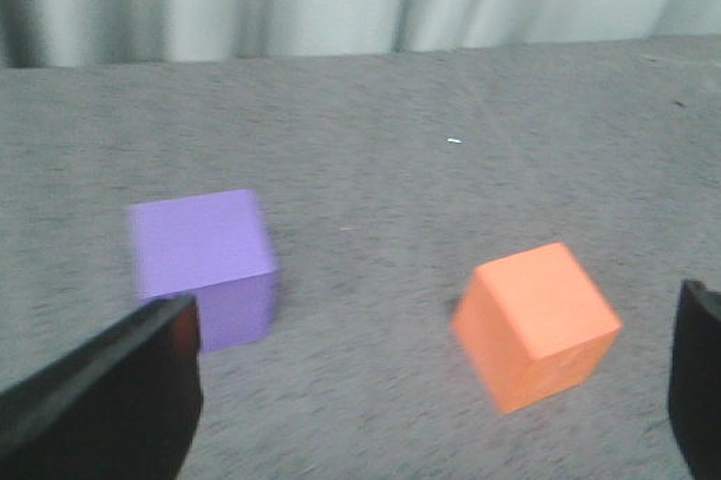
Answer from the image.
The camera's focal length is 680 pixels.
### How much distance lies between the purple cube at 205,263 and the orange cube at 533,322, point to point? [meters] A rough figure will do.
0.17m

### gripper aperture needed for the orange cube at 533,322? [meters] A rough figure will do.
0.08m

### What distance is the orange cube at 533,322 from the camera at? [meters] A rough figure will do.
0.35m

